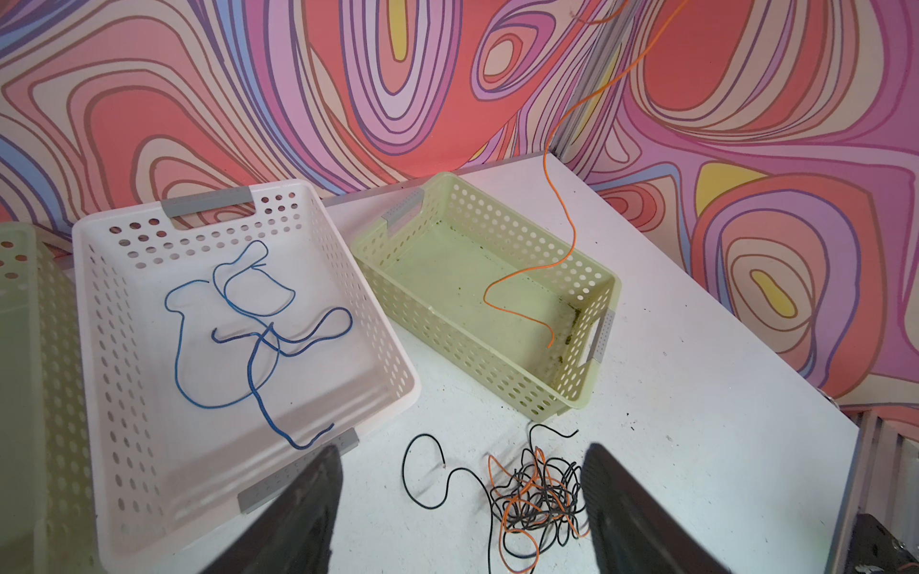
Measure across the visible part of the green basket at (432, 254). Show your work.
Real size ~ 21.8 cm
Opposite edges: (447, 357), (535, 224)
Apparent size = sqrt((535 - 447)**2 + (357 - 224)**2) = 159 px
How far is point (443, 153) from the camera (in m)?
0.626
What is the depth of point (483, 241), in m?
0.516
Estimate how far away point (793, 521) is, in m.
0.383
